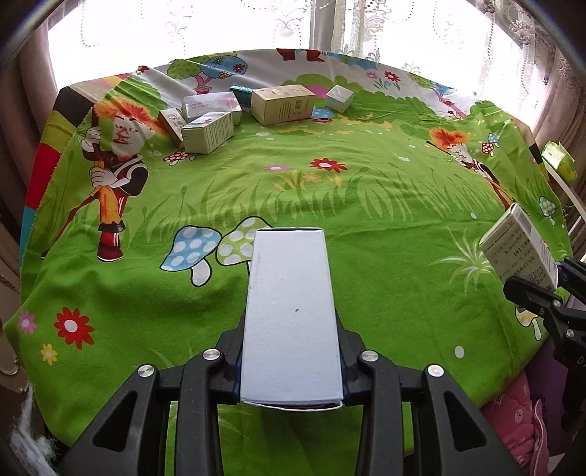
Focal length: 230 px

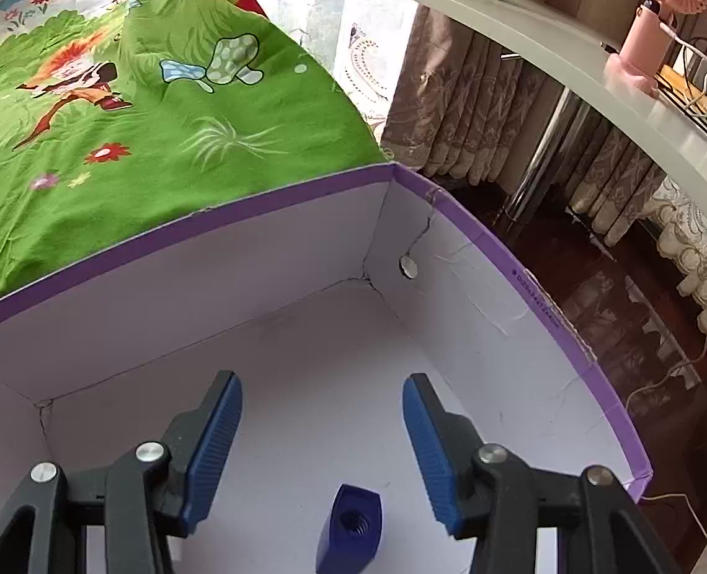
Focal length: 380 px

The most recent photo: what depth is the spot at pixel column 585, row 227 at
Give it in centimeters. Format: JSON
{"result_cm": 132.6}
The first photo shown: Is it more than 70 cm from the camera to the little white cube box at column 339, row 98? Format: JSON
{"result": false}
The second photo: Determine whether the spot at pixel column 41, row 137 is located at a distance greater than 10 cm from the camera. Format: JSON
{"result": true}
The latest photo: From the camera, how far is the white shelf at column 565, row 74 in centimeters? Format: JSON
{"result_cm": 21.9}
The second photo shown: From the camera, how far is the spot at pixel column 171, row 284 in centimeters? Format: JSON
{"result_cm": 20.1}
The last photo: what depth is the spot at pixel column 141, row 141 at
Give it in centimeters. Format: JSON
{"result_cm": 23.2}
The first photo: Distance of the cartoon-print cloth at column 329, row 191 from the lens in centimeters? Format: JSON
{"result_cm": 20.8}
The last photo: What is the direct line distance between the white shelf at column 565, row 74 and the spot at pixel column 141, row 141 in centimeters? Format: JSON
{"result_cm": 31.8}
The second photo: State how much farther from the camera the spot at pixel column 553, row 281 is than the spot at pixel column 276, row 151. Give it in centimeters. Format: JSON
{"result_cm": 91.7}
